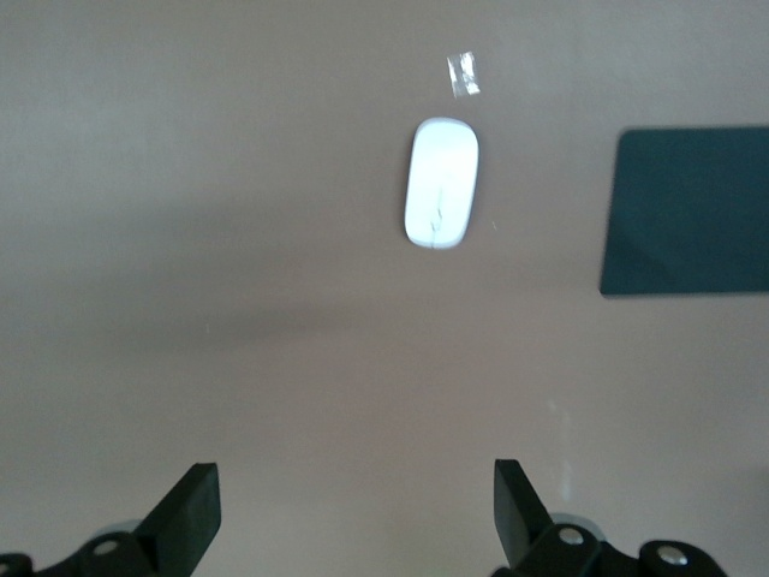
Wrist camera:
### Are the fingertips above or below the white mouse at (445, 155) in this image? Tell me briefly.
The fingertips appear below the white mouse at (445, 155) in the image.

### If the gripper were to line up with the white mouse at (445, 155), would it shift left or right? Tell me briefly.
The white mouse at (445, 155)? right.

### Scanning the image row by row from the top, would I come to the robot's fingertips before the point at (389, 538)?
Yes.

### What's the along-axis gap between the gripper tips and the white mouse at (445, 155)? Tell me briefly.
Close to 10.3 in.

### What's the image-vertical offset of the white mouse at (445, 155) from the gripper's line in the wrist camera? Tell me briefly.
You need 6.4 in up.

